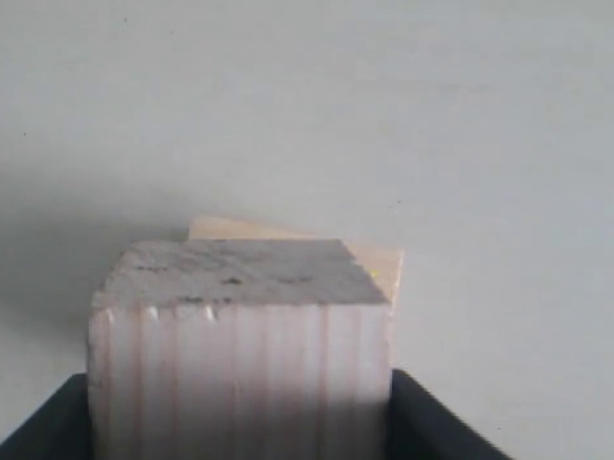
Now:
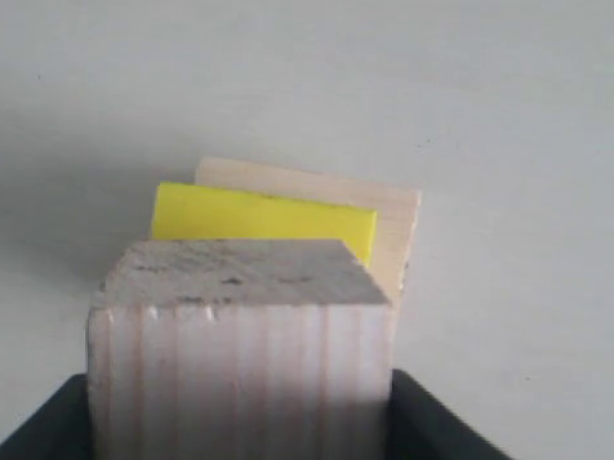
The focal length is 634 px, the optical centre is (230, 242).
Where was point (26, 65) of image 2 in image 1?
[16, 85]
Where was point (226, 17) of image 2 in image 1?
[214, 43]
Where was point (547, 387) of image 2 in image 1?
[523, 396]
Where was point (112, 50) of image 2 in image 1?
[103, 73]
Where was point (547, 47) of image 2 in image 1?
[513, 76]
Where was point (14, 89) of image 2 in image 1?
[3, 109]
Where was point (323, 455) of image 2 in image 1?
on the gripper
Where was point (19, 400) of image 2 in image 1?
[0, 420]
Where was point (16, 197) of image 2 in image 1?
[1, 215]
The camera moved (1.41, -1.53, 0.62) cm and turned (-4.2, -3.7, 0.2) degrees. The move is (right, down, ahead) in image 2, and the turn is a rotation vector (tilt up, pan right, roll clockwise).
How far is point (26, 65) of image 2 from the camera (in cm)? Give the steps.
Match in image 1: (16, 85)
Lens distortion: small
Corrected for the turn = (16, 85) rotated by (4.2, 3.7, -0.2) degrees = (56, 39)
Disparity in x = 56 - 26 = 30 px
Pixels from centre = 56 - 230 = -174 px
Depth = (focal length * move right - pixels from centre * move ahead) / disparity = (634 * 1.41 - (-174) * 0.62) / 30 = (893.94 - (-107.88)) / 30 = 1001.82 / 30 = 33.4 cm
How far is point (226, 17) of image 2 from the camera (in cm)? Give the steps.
Match in image 1: (214, 43)
Lens distortion: small
Corrected for the turn = (214, 43) rotated by (4.2, 3.7, -0.2) degrees = (254, -9)
Disparity in x = 254 - 226 = 28 px
Pixels from centre = 254 - 230 = 24 px
Depth = (focal length * move right - pixels from centre * move ahead) / disparity = (634 * 1.41 - 24 * 0.62) / 28 = (893.94 - 14.88) / 28 = 879.06 / 28 = 31.4 cm
